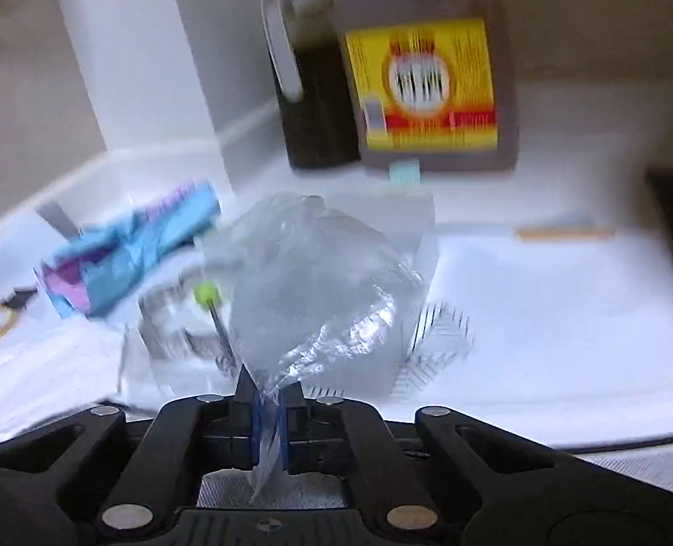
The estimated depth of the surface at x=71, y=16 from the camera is 35.8 centimetres.
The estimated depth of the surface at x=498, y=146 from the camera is 34.8 centimetres.
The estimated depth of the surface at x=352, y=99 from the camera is 38.5 centimetres.
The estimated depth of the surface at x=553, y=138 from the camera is 40.9 centimetres.
